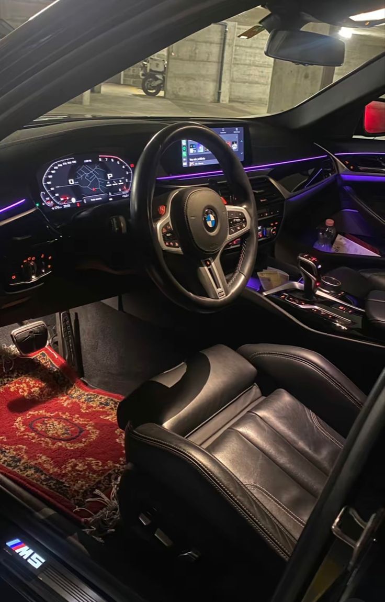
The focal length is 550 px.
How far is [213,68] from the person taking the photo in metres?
11.0

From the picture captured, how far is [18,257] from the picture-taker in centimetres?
165

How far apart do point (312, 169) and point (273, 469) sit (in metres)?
2.10

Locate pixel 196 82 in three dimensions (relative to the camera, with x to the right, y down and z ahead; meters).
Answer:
(0.09, -4.49, 11.29)

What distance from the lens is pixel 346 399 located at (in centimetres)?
150

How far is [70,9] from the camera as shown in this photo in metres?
0.69

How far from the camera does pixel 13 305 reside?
1814mm

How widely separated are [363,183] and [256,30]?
5.05 ft

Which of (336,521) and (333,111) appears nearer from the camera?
(336,521)

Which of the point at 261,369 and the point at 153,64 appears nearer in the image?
the point at 261,369

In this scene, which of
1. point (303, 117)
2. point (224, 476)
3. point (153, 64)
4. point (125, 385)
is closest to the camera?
point (224, 476)

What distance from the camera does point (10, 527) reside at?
1379 mm

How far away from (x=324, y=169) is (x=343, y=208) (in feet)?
0.79

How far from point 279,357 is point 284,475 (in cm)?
37

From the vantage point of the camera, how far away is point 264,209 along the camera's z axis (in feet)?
8.42

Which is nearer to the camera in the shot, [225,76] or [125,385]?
[125,385]

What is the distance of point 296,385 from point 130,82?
9.75 m

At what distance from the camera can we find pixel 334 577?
68cm

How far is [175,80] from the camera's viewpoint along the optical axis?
435 inches

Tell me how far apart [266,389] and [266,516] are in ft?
1.81

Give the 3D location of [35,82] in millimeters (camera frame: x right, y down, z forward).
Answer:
(-221, -307, 772)

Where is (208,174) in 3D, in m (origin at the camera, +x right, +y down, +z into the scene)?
(0.07, -0.54, 2.32)

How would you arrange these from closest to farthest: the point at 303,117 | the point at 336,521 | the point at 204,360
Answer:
the point at 336,521 < the point at 204,360 < the point at 303,117
